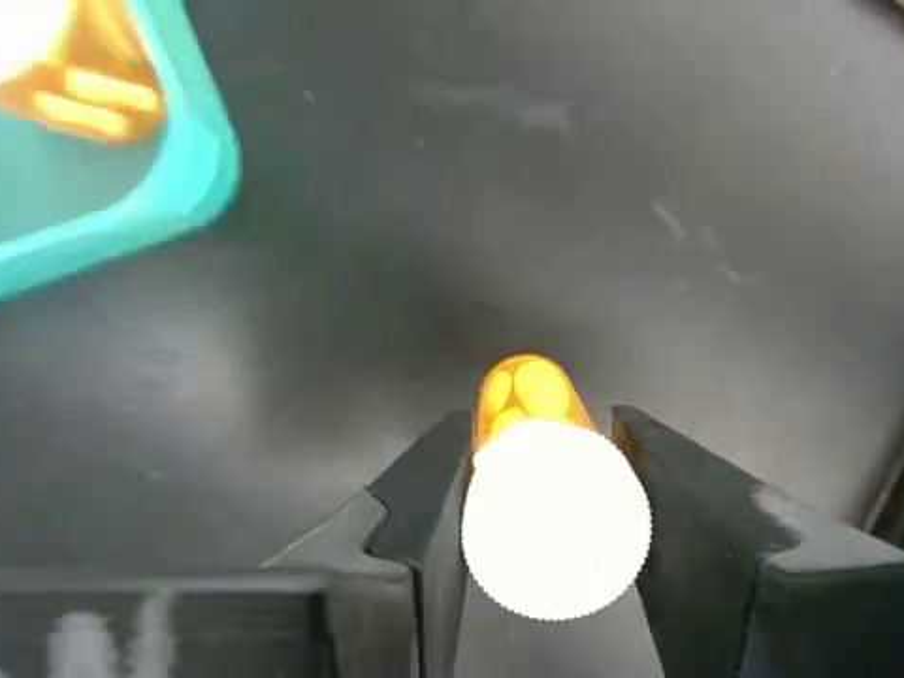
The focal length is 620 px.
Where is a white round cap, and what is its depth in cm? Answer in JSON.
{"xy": [556, 518], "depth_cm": 8.7}
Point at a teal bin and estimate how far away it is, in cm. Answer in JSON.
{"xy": [29, 200], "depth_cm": 16.4}
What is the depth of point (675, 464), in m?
0.080
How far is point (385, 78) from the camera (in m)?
0.174
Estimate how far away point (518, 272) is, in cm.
18.5
